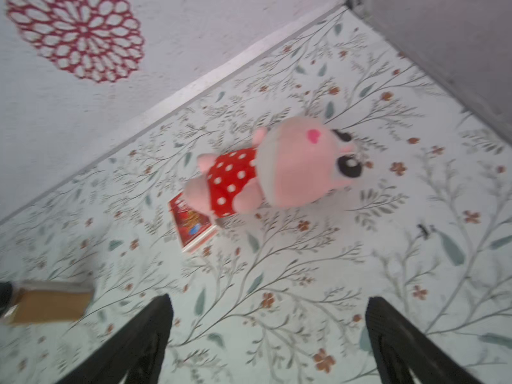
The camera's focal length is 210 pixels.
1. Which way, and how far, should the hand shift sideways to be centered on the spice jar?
29.8 centimetres left
